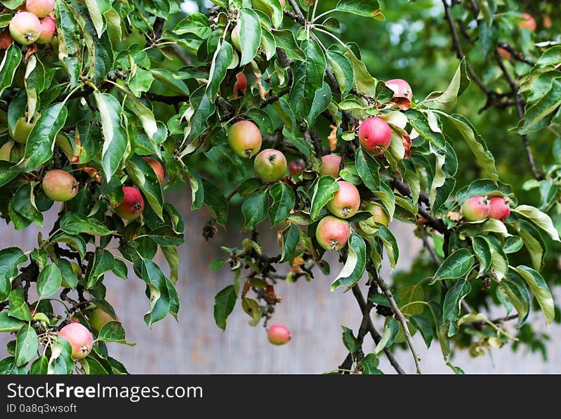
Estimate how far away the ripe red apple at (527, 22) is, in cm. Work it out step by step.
Endpoints: (519, 20), (536, 27)
True size: about 3.8 cm
Apparent size = sqrt((536 - 519)^2 + (27 - 20)^2) = 18 px
Focal length: about 2340 px
Depth = focal length * true size / apparent size = 2340 * 3.8 / 18 = 494.0 cm
